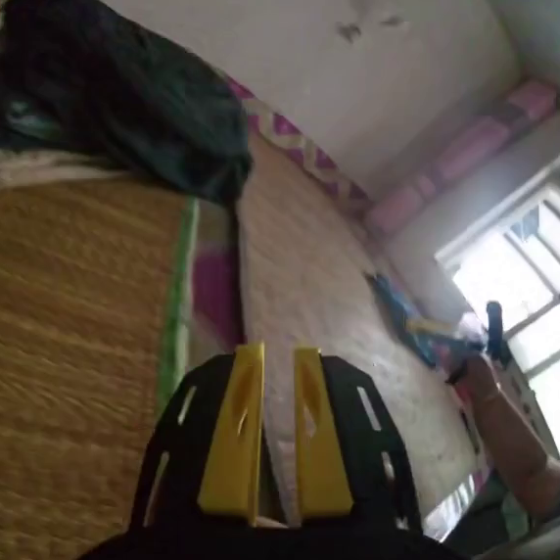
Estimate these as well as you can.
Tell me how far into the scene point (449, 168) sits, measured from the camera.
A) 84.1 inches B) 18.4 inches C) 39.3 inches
A) 84.1 inches
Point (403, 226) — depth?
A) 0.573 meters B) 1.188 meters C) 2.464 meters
C) 2.464 meters
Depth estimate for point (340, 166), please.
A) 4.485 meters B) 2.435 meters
B) 2.435 meters
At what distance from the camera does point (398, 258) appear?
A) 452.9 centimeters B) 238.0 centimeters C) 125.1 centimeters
B) 238.0 centimeters
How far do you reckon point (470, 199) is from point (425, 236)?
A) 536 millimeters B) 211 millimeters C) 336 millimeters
A) 536 millimeters
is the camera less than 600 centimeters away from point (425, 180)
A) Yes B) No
A) Yes
